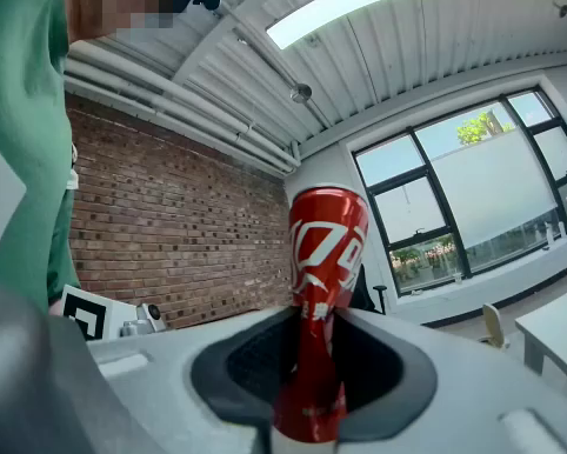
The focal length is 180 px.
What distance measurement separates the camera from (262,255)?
198.1 cm

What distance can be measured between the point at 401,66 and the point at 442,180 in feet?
4.935

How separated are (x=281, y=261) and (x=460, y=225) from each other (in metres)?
2.307

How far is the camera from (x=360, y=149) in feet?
7.699

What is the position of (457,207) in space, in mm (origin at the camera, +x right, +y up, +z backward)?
(2115, 229, -1543)

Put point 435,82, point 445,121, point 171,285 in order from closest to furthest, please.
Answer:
point 171,285 → point 435,82 → point 445,121

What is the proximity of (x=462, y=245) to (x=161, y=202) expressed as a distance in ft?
10.139

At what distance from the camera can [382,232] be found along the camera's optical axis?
2.099m

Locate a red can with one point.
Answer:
(325, 254)

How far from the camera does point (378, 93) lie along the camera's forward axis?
5.512ft

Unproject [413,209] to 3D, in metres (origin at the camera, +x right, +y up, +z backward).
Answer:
(1.657, 0.214, -1.888)

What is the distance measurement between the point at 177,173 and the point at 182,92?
26.48 inches

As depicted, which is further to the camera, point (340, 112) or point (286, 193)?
point (286, 193)

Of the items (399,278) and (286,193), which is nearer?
(399,278)

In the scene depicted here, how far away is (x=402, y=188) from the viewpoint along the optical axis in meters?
1.979

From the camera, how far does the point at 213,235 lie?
1593 mm

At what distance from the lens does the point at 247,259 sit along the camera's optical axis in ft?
5.932

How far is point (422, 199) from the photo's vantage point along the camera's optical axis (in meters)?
1.811
